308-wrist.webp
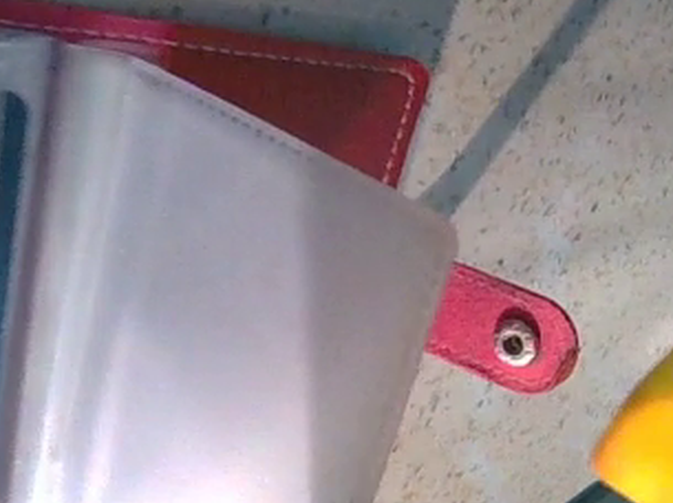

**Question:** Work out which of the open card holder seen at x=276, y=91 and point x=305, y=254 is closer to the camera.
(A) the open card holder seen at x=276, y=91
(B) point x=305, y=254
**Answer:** B

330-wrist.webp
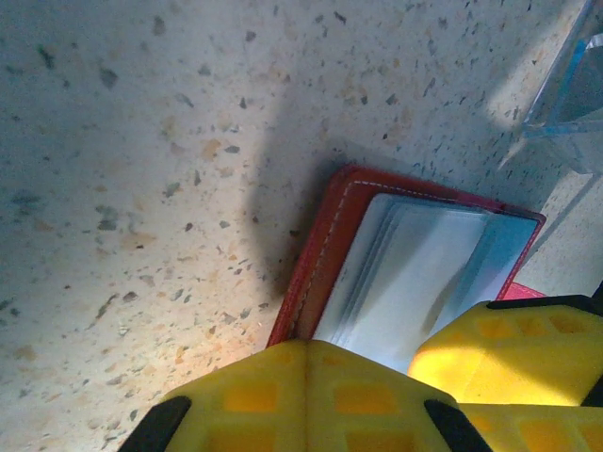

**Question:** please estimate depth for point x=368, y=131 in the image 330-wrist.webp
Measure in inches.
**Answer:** 3in

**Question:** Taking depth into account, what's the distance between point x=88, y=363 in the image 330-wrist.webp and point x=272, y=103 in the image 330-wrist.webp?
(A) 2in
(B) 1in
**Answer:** A

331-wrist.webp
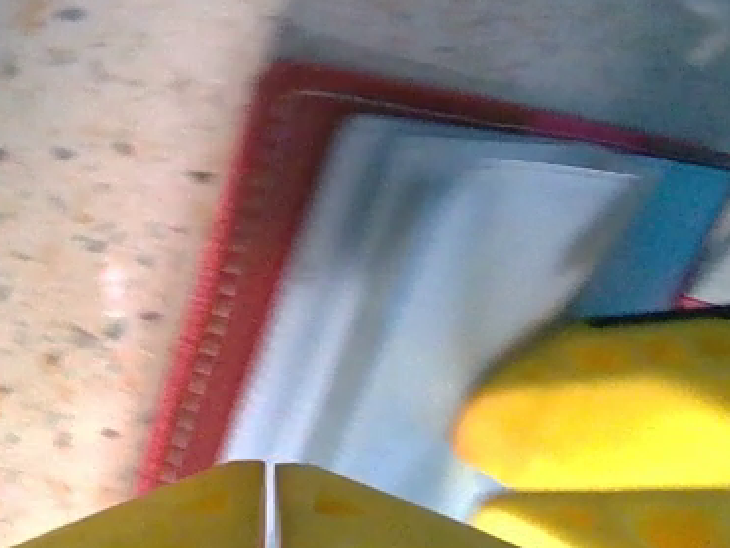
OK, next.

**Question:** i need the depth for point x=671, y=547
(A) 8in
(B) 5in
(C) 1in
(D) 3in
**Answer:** B

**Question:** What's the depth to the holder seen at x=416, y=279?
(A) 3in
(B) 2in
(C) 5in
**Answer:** C

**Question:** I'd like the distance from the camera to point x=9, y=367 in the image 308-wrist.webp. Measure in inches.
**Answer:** 5in

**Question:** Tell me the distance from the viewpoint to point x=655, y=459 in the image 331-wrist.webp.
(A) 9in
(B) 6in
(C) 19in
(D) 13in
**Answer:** B

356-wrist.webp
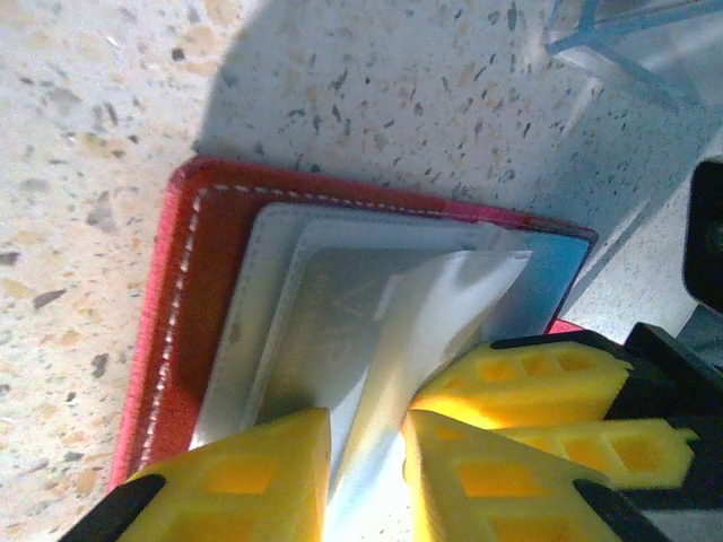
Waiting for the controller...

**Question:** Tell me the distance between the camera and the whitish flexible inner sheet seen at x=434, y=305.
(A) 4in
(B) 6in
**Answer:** A

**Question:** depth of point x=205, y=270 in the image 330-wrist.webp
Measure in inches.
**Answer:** 3in

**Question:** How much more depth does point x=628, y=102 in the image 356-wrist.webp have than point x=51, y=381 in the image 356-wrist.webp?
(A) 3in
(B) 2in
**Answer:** A

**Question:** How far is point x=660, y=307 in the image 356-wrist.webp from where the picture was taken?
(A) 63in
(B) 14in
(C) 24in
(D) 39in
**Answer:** B

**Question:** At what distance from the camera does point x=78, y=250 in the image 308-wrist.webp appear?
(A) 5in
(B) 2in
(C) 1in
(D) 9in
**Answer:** A

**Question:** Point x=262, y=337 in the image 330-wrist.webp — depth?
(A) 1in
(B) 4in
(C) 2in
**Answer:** B

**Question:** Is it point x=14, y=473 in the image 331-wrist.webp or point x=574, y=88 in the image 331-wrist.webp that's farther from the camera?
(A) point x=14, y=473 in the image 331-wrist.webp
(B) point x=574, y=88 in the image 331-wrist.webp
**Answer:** B

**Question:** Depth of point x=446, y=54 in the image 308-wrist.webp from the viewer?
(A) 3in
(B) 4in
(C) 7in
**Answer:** C

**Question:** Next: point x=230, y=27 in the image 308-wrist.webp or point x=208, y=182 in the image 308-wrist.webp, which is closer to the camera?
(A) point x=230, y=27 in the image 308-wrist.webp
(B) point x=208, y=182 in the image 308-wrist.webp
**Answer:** B

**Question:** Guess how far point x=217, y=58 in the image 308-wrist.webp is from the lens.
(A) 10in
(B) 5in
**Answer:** B

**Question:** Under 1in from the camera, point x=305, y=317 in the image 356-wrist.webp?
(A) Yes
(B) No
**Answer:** B

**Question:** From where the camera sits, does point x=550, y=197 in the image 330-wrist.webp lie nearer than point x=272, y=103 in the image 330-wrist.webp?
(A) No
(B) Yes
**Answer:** A

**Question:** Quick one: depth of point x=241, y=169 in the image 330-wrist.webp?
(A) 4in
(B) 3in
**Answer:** B

